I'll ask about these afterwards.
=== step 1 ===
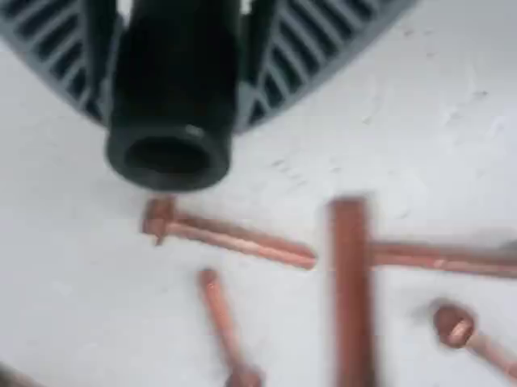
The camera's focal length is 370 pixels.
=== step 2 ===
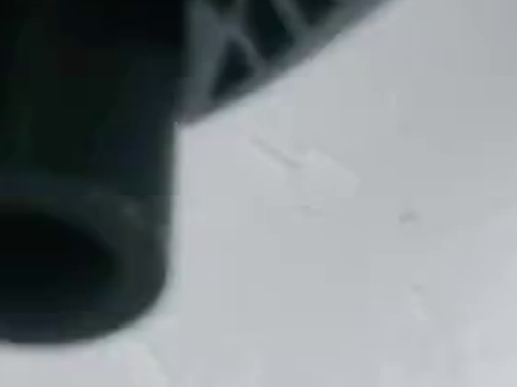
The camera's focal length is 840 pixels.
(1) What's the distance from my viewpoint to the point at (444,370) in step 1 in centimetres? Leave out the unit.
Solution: 19.0
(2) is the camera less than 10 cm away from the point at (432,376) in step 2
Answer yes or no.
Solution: no
